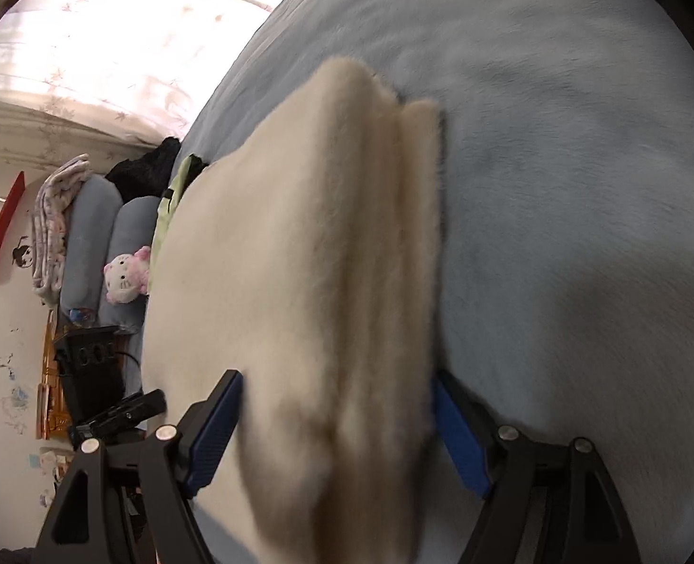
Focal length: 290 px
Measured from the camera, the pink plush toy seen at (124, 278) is 769 millimeters away.
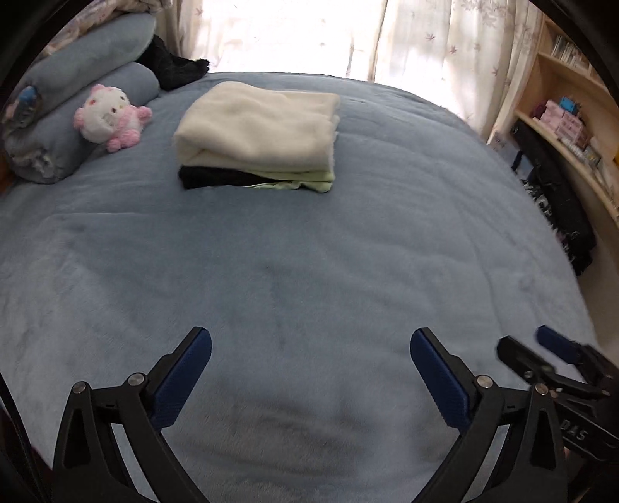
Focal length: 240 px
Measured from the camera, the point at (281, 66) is 954 millimeters away.
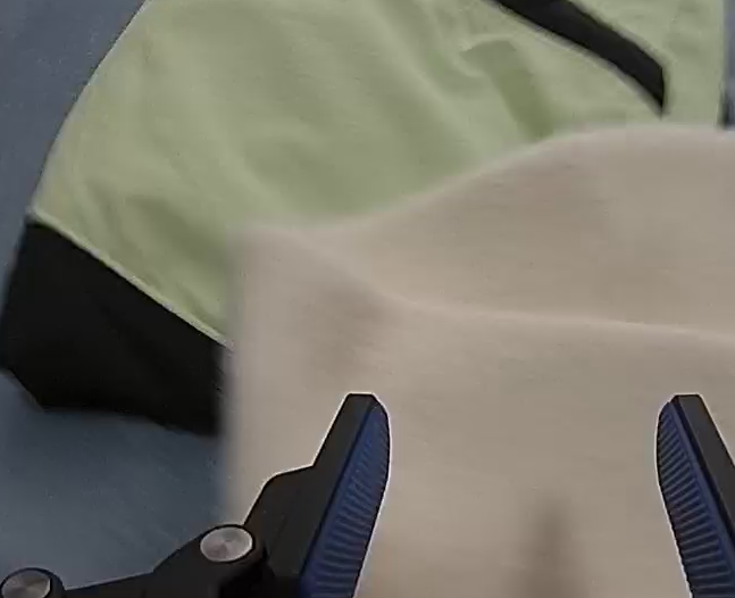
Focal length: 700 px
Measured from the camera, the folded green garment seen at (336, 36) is 281 millimeters away.
